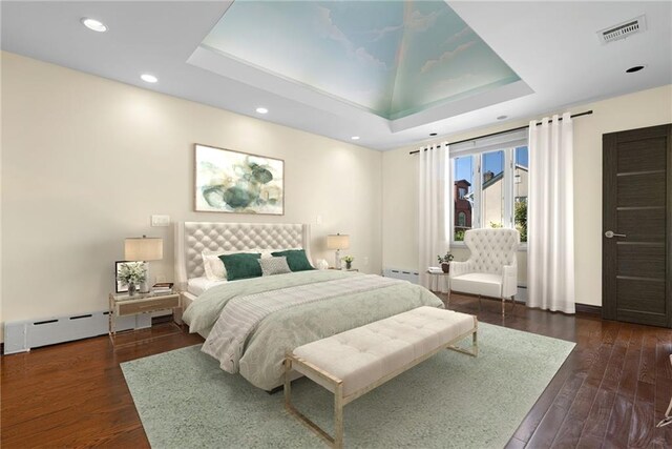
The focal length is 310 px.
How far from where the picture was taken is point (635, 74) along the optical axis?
3445 mm

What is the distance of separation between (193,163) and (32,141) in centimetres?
157

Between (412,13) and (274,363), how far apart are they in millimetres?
4357

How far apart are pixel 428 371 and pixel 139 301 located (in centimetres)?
300

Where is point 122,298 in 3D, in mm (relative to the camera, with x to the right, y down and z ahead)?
(-2274, 782, 3246)

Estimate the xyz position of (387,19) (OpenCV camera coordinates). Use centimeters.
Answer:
(69, -271, 404)

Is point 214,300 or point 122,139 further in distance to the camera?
point 122,139

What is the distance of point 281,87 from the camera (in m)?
3.95

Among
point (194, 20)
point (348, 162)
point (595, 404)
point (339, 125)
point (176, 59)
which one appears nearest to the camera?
point (595, 404)

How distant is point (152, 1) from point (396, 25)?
305 centimetres

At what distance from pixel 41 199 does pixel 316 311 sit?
312 cm

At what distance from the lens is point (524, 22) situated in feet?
8.63

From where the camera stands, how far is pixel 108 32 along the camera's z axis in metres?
2.71

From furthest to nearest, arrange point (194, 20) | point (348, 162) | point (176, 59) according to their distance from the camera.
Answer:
point (348, 162) → point (176, 59) → point (194, 20)

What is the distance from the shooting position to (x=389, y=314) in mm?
2840

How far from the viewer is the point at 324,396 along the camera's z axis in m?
2.19

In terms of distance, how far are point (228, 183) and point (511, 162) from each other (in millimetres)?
4626

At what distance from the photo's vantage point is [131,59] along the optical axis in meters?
3.13

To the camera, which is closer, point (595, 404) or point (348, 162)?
point (595, 404)

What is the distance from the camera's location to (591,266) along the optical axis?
4238mm

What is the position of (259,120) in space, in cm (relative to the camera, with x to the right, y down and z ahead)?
(-121, -166, 486)

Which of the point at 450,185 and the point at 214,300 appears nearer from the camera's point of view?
the point at 214,300

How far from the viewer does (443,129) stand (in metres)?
5.38
